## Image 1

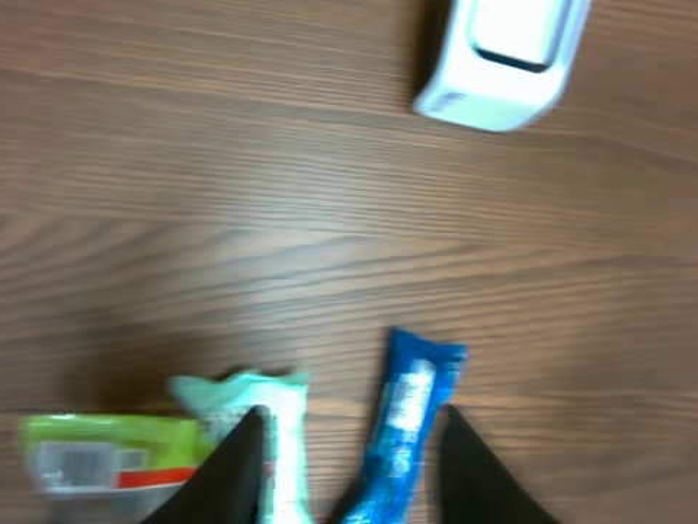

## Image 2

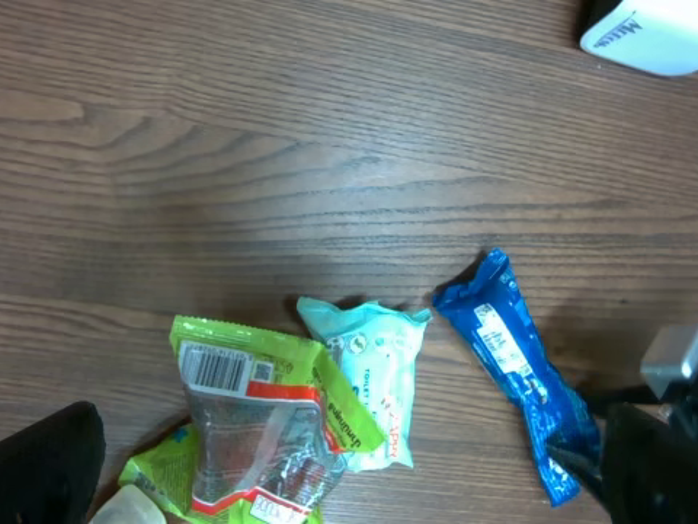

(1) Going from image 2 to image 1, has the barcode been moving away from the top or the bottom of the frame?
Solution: The top.
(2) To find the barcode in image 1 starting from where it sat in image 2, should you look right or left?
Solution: Left.
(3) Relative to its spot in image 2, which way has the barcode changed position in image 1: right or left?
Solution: Left.
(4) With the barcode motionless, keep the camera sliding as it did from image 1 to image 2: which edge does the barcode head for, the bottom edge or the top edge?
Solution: The top edge.
